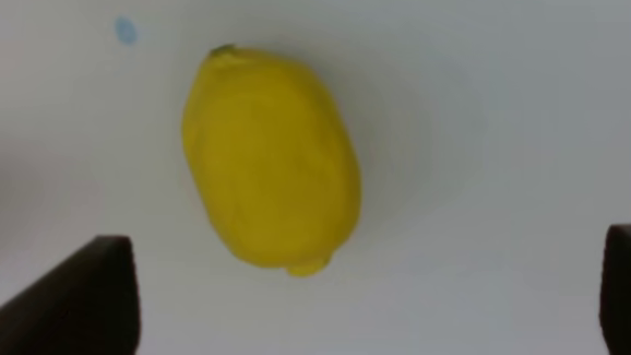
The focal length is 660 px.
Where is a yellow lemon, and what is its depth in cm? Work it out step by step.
Location: (271, 160)
Opposite edges: (227, 46), (315, 271)
Apparent size = sqrt((315 - 227)**2 + (271 - 46)**2) = 242 px
True size ~ 9.0 cm
Distance = focal length * true size / apparent size = 660 * 9.0 / 242 = 24.5 cm
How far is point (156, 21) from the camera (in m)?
0.28
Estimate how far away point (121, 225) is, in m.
0.27
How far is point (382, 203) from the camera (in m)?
0.29
